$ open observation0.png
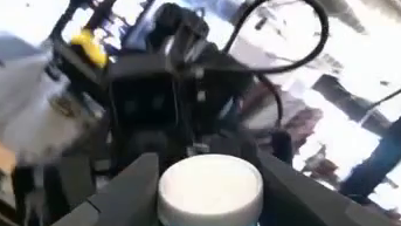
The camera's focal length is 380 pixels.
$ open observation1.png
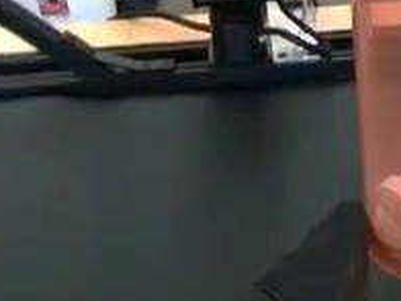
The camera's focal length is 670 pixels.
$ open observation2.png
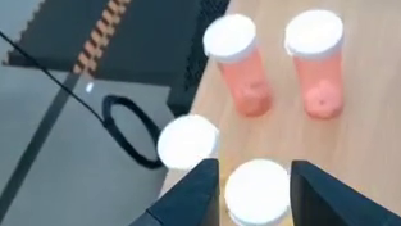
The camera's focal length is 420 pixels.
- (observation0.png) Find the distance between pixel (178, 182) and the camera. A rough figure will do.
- 10 cm
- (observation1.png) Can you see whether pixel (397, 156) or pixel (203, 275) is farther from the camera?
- pixel (203, 275)
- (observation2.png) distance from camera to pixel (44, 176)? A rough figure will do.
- 155 cm
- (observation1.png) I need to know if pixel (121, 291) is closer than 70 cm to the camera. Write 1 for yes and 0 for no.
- 1
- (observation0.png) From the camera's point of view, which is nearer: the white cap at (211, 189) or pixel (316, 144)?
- the white cap at (211, 189)
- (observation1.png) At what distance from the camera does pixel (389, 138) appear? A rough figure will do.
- 9 cm
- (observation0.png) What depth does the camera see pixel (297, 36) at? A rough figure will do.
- 525 cm
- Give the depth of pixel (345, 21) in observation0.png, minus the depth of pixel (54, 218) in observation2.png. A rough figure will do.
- 287 cm
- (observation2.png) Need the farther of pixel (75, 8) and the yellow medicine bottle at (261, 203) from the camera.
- pixel (75, 8)
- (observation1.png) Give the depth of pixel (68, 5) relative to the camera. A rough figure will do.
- 245 cm
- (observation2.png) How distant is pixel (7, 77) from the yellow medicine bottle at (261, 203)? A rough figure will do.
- 202 cm
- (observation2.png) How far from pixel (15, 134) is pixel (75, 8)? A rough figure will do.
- 68 cm
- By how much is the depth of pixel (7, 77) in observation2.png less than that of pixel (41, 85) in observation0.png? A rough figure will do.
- 182 cm
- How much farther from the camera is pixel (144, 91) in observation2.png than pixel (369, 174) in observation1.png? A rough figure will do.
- 151 cm
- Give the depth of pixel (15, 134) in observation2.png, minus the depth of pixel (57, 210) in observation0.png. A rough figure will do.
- 149 cm
